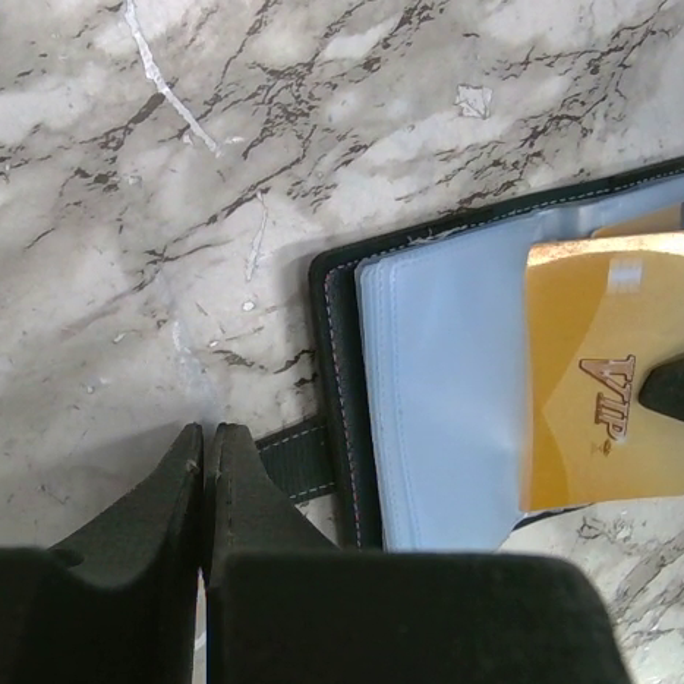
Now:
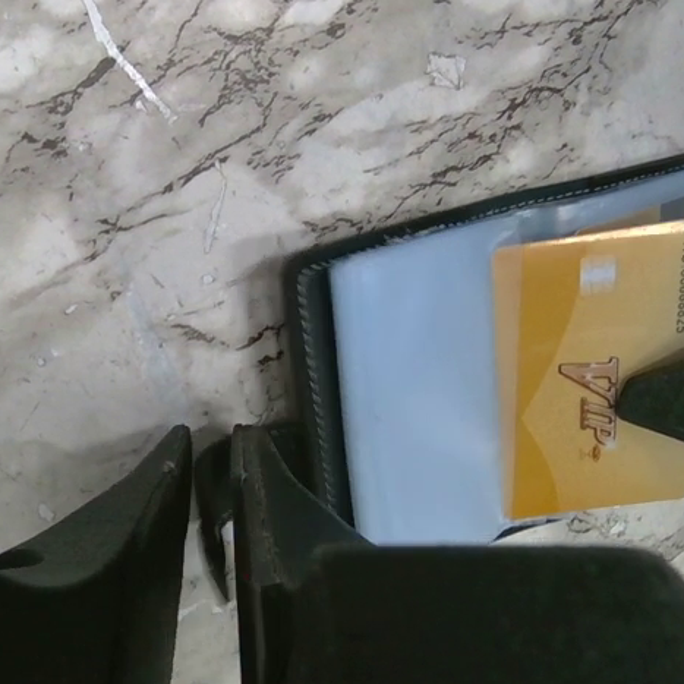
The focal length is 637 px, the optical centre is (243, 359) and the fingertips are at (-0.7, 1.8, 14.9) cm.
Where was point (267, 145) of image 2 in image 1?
[306, 176]
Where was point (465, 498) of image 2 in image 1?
[484, 491]
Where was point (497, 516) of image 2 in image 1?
[513, 508]
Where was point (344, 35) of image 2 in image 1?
[380, 69]
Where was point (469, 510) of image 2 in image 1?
[487, 502]
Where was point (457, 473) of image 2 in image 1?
[479, 466]
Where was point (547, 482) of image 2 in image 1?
[560, 475]
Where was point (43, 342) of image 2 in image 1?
[92, 370]
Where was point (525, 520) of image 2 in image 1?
[539, 512]
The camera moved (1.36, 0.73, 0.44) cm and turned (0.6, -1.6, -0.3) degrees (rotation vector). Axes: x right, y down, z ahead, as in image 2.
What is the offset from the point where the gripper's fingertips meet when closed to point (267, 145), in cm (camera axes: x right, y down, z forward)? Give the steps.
Same point in image 1: (306, 176)
Lens distortion: small
Without the rotation = (306, 176) rotated by (-0.6, 1.6, 0.3) degrees = (325, 183)
Shift in x = 325 - 267 = 58 px
Pixels from centre = 325 - 243 = 82 px
Depth = (focal length * move right - pixels from centre * move ahead) / shift = (637 * 1.36 - 82 * 0.44) / 58 = (866.32 - 36.08) / 58 = 830.24 / 58 = 14.3 cm
Right of the camera = (x - centre x) * depth / focal length = (267 - 243) * 14.3 / 637 = 0.5 cm
Down from the camera = (y - centre y) * depth / focal length = (145 - 359) * 14.3 / 637 = -4.8 cm
From the fingertips = (right, down, depth) - fingertips = (0.5, -4.8, 14.3) - (-0.7, 1.8, 14.9) = (1.2, -6.6, -0.6) cm
Between the fingers? no
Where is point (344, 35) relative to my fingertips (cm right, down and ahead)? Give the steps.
Same point in image 1: (380, 69)
Lens distortion: small
Without the rotation = (380, 69) rotated by (-0.6, 1.6, 0.3) degrees = (400, 76)
Shift in x = 400 - 344 = 56 px
Pixels from centre = 400 - 243 = 157 px
Depth = (focal length * move right - pixels from centre * move ahead) / shift = (637 * 1.36 - 157 * 0.44) / 56 = (866.32 - 69.08) / 56 = 797.24 / 56 = 14.2 cm
Right of the camera = (x - centre x) * depth / focal length = (344 - 243) * 14.2 / 637 = 2.3 cm
Down from the camera = (y - centre y) * depth / focal length = (35 - 359) * 14.2 / 637 = -7.2 cm
From the fingertips = (right, down, depth) - fingertips = (2.3, -7.2, 14.2) - (-0.7, 1.8, 14.9) = (3.0, -9.0, -0.7) cm
Between the fingers? no
